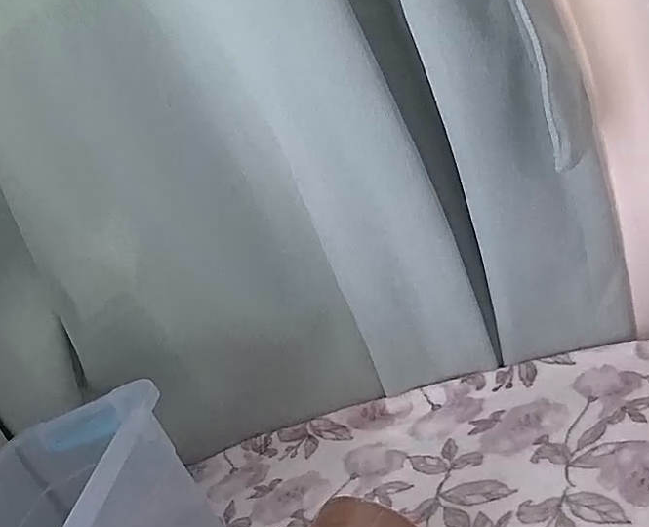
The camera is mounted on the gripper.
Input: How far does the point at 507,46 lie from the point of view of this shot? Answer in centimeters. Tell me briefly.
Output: The camera depth at the point at 507,46 is 40.6 centimeters.
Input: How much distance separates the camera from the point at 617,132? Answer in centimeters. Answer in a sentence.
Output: Looking through the camera, the point at 617,132 is about 45.2 centimeters away.
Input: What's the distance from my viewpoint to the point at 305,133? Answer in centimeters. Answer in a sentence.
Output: The camera is separated from the point at 305,133 by 43.8 centimeters.
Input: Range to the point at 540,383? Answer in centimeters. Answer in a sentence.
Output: From the lens, the point at 540,383 is about 50.5 centimeters away.
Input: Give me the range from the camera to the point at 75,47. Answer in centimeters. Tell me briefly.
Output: The depth of the point at 75,47 is 42.1 centimeters.
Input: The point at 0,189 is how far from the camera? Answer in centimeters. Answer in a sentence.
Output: The camera sees the point at 0,189 at a depth of 46.1 centimeters.
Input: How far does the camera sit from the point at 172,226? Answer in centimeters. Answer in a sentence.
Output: The camera is separated from the point at 172,226 by 48.4 centimeters.
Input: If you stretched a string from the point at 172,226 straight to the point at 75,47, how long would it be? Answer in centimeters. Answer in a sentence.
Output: The point at 75,47 lies at a distance from the point at 172,226 of about 17.1 centimeters.
